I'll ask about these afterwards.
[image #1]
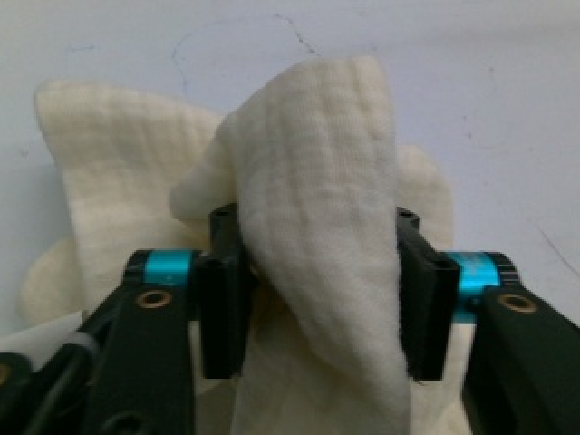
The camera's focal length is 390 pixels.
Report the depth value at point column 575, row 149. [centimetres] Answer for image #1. 20.9 centimeters.
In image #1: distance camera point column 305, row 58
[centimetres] 21.3 centimeters.
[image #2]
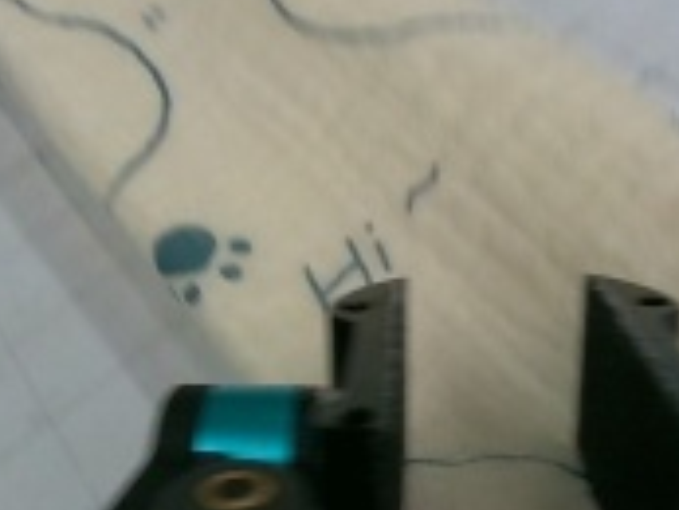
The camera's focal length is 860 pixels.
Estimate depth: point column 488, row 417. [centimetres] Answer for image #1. 6.8 centimeters.
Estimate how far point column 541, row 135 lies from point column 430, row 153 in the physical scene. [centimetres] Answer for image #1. 6.9 centimeters.
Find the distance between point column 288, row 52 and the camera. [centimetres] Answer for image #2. 15.0 centimeters.
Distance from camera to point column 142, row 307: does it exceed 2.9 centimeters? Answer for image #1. Yes.
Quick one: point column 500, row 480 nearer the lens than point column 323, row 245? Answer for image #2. Yes.
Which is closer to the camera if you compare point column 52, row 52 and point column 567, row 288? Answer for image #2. Point column 567, row 288.
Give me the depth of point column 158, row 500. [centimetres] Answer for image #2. 6.6 centimeters.
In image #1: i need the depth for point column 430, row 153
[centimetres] 19.1 centimeters.
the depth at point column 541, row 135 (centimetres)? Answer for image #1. 21.1 centimeters.
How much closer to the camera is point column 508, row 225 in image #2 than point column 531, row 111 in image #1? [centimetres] 10.9 centimeters.
